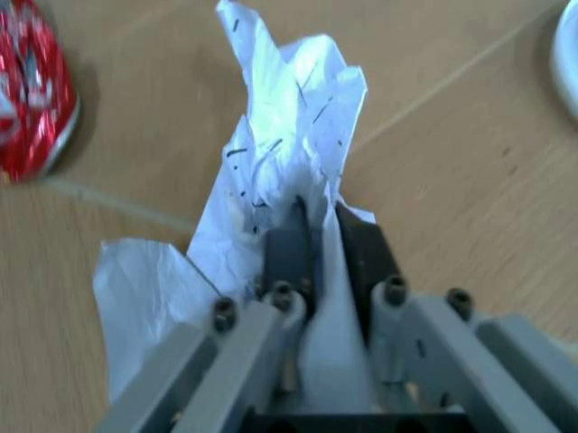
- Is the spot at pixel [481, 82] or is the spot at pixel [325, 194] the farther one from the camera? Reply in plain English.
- The spot at pixel [481, 82] is the more distant one.
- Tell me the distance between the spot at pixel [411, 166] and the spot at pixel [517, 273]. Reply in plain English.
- About 0.068 meters.
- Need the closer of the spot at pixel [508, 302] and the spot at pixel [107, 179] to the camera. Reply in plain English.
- The spot at pixel [508, 302], I think.
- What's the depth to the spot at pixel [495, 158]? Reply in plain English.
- Close to 0.170 meters.
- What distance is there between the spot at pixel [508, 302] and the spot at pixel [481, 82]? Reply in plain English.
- Estimated: 0.107 meters.
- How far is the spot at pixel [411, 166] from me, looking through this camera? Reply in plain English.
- The camera is 0.169 meters from the spot at pixel [411, 166].
